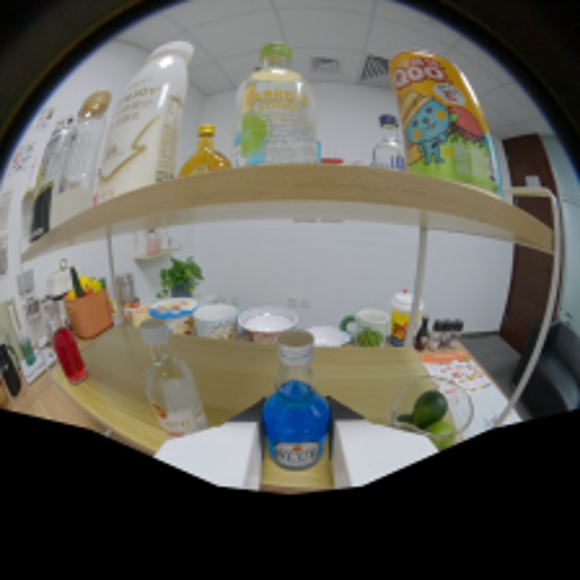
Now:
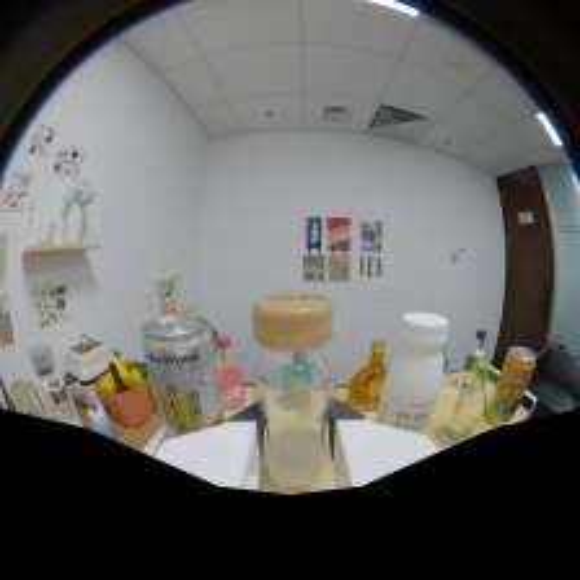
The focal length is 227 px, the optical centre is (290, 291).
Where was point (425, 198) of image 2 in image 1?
hidden
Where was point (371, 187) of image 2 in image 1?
[365, 131]
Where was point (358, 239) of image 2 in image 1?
hidden
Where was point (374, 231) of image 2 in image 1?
hidden
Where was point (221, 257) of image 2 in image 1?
hidden
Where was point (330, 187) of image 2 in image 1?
[321, 130]
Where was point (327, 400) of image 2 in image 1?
moved
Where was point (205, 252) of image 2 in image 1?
hidden
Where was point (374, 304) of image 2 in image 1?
[369, 247]
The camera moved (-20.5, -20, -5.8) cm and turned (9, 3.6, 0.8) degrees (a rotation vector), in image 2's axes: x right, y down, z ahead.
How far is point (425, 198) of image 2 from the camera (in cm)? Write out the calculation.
Same point in image 1: hidden, so can't triangulate
Depth ≈ 178.4 cm
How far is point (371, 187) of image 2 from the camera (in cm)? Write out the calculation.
Same point in image 1: (365, 131)
Lens distortion: too large to triangulate
Depth ≈ 180.9 cm
